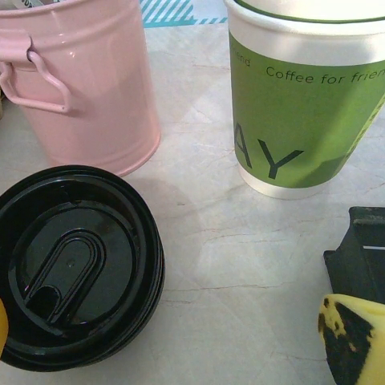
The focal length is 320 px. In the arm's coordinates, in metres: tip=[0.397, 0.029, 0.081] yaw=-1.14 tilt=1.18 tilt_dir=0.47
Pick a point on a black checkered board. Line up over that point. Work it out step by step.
Black checkered board: at (377, 249)
Going straight down, the gripper lands at: (176, 368)
Offset right in the image ~ 0.086 m
Offset up in the image ~ 0.031 m
Image right, in the arm's axes = (cos(yaw), sin(yaw)) = (cos(-1.14), sin(-1.14)) = (0.418, -0.909)
Image up, in the arm's axes = (-sin(yaw), cos(yaw)) = (0.909, 0.418)
Move = offset right * image right + offset up * image up = 0.086 * (0.418, -0.909) + 0.031 * (0.909, 0.418) = (0.064, -0.065) m
New position = tip + move = (0.397, 0.029) + (0.064, -0.065) = (0.461, -0.036) m
Distance to move = sqrt(0.064**2 + (-0.065)**2) = 0.091 m
Lined up to begin with (within 0.02 m)? 0.091 >= 0.02, so no
